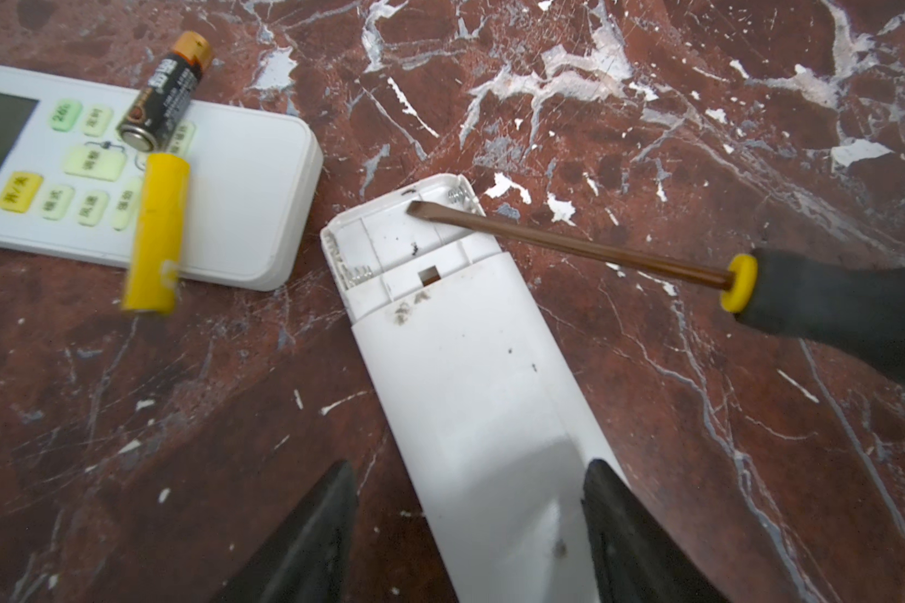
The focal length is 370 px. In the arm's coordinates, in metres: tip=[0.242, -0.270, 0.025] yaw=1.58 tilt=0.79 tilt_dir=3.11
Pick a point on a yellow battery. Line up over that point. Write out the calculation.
Yellow battery: at (153, 231)
Spot straight below the gripper: (466, 484)
Offset right in the picture ≈ -0.086 m
Offset up in the picture ≈ 0.062 m
Picture right, in the arm's axes = (cos(yaw), sin(yaw)) = (cos(1.58), sin(1.58)) = (-0.009, 1.000)
Picture up, in the arm's axes = (-sin(yaw), cos(yaw)) = (-1.000, -0.009)
Move = offset right × picture right + offset up × picture up = -0.086 × (-0.009, 1.000) + 0.062 × (-1.000, -0.009) = (-0.061, -0.087) m
Target = tip + move = (0.242, -0.270) + (-0.061, -0.087) = (0.181, -0.357) m
Length of the move = √((-0.061)² + (-0.087)²) = 0.106 m
Lined up already (within 0.02 m)? 0.106 ≥ 0.02, so no
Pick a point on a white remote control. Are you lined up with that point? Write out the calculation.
White remote control: at (475, 371)
Spot straight below the gripper: (466, 484)
Offset right in the picture ≈ 0.003 m
Offset up in the picture ≈ 0.027 m
Picture right, in the arm's axes = (cos(yaw), sin(yaw)) = (cos(1.58), sin(1.58)) = (-0.009, 1.000)
Picture up, in the arm's axes = (-sin(yaw), cos(yaw)) = (-1.000, -0.009)
Move = offset right × picture right + offset up × picture up = 0.003 × (-0.009, 1.000) + 0.027 × (-1.000, -0.009) = (-0.027, 0.003) m
Target = tip + move = (0.242, -0.270) + (-0.027, 0.003) = (0.215, -0.267) m
Length of the move = √((-0.027)² + 0.003²) = 0.027 m
Lined up (within 0.02 m)? 0.027 ≥ 0.02, so no
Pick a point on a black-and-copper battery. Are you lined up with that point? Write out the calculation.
Black-and-copper battery: at (165, 94)
Spot straight below the gripper: (466, 484)
Offset right in the picture ≈ -0.091 m
Offset up in the picture ≈ 0.102 m
Picture right, in the arm's axes = (cos(yaw), sin(yaw)) = (cos(1.58), sin(1.58)) = (-0.009, 1.000)
Picture up, in the arm's axes = (-sin(yaw), cos(yaw)) = (-1.000, -0.009)
Move = offset right × picture right + offset up × picture up = -0.091 × (-0.009, 1.000) + 0.102 × (-1.000, -0.009) = (-0.101, -0.092) m
Target = tip + move = (0.242, -0.270) + (-0.101, -0.092) = (0.141, -0.362) m
Length of the move = √((-0.101)² + (-0.092)²) = 0.137 m
Lined up (within 0.02 m)? 0.137 ≥ 0.02, so no
